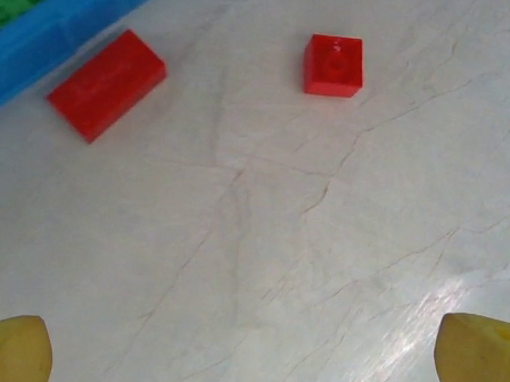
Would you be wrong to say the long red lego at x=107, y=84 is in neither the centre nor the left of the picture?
yes
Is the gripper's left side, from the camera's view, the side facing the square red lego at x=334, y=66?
no
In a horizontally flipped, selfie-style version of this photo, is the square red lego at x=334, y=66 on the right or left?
left
